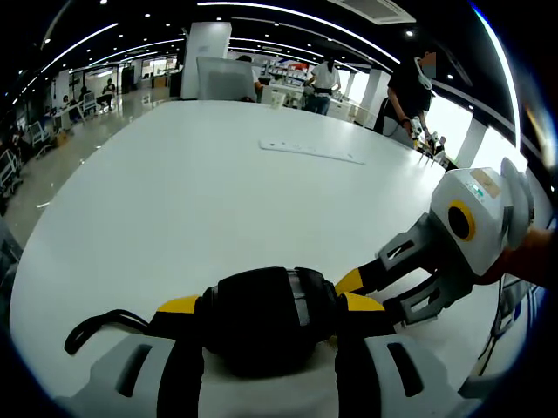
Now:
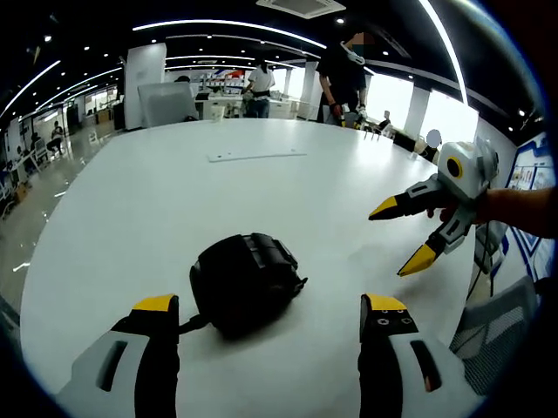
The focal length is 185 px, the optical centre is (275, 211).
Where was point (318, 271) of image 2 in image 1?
hidden
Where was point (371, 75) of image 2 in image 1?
[433, 96]
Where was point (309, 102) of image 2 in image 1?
[368, 109]
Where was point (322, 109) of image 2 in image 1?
[382, 120]
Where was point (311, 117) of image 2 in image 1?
[368, 125]
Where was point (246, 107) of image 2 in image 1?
[305, 101]
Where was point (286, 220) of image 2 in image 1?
[331, 237]
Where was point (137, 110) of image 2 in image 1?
[194, 81]
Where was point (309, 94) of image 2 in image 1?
[370, 102]
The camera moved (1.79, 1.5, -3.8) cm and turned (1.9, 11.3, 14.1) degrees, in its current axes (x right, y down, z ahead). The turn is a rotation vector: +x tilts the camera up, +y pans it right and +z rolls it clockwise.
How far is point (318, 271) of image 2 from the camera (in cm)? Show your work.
Same point in image 1: hidden, so can't triangulate
Depth by eye ≈ 21.5 cm
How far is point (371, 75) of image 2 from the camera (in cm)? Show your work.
Same point in image 1: (433, 96)
Lens distortion: too large to triangulate
Depth by eye ≈ 404.2 cm
